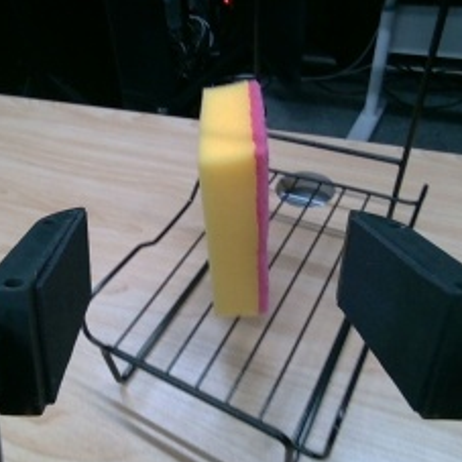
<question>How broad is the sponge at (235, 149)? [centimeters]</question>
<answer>Just about 2.7 cm.</answer>
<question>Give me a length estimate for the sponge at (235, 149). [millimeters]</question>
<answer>It measures roughly 124 mm.</answer>
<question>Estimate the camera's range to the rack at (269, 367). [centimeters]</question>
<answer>The camera is 26.5 cm from the rack at (269, 367).</answer>
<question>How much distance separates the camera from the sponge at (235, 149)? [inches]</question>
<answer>Maybe 7.3 in.</answer>
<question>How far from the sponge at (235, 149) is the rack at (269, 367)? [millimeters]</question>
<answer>They're about 145 mm apart.</answer>
